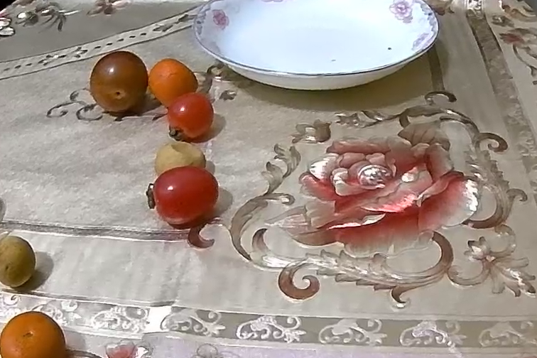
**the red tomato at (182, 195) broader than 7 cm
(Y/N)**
N

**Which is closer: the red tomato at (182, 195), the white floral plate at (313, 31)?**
red tomato

